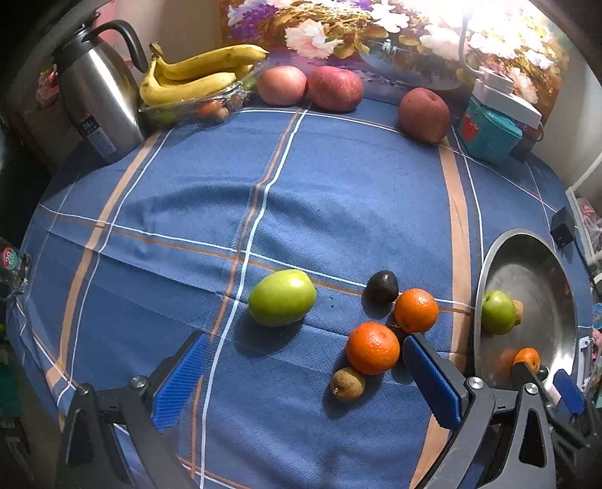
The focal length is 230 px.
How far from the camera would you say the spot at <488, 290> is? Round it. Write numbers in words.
nineteen centimetres
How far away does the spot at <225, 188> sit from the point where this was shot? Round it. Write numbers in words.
twenty-two centimetres
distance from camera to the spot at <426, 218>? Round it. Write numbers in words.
twenty-one centimetres
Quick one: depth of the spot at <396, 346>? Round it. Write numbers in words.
fifteen centimetres
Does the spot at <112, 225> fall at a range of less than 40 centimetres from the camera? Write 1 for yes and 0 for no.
1
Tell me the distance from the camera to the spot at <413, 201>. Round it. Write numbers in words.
twenty-two centimetres
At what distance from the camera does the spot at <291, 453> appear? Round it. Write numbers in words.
fourteen centimetres
